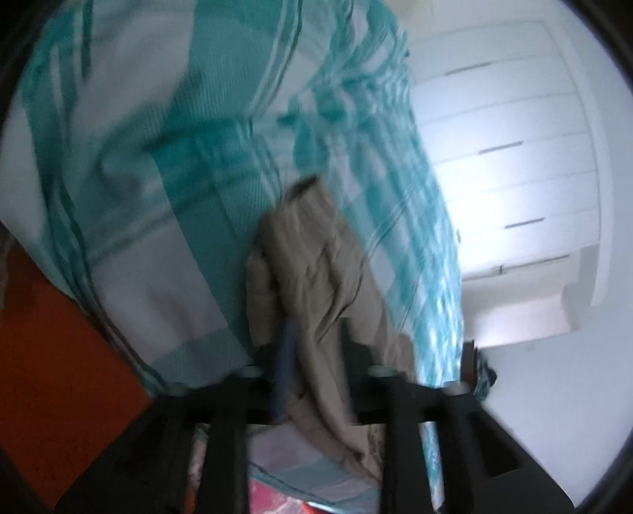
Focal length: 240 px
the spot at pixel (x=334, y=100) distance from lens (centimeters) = 39.3
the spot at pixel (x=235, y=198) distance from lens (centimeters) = 14.9
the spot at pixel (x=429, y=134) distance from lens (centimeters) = 181.3
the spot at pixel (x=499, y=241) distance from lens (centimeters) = 195.5
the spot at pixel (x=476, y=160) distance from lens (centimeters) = 170.8
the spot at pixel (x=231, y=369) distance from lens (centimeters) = 14.7
